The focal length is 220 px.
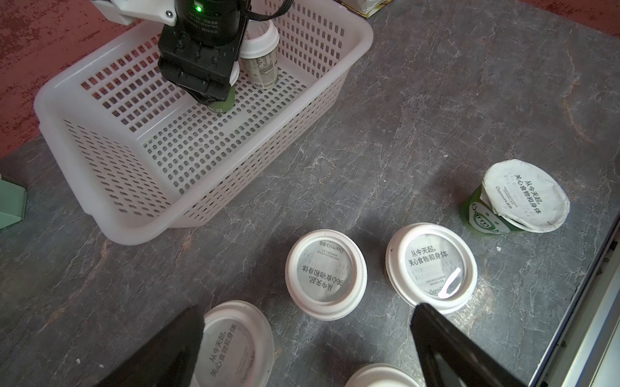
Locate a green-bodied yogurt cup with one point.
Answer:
(224, 106)

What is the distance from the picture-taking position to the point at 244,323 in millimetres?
175

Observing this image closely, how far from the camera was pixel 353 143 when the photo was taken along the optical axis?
326 millimetres

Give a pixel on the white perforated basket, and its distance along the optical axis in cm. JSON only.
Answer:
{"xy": [141, 231], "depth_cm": 18.1}

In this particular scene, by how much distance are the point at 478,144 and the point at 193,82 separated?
0.378 meters

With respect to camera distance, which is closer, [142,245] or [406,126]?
[142,245]

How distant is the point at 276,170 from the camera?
1.040ft

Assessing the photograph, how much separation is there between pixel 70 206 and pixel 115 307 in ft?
0.563

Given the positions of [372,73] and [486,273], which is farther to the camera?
[372,73]

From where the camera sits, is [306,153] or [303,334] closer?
[303,334]

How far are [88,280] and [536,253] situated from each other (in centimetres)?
54.6

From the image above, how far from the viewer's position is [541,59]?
1.192 ft

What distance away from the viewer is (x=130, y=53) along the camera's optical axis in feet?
0.974

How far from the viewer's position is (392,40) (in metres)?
0.407

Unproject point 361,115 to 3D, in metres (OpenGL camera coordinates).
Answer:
(0.084, 0.114, -0.345)

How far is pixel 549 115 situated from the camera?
1.053ft

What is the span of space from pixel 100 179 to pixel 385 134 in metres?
0.351

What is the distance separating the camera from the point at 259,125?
0.344 m

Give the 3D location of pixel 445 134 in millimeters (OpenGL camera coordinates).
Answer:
(203, 80, -322)
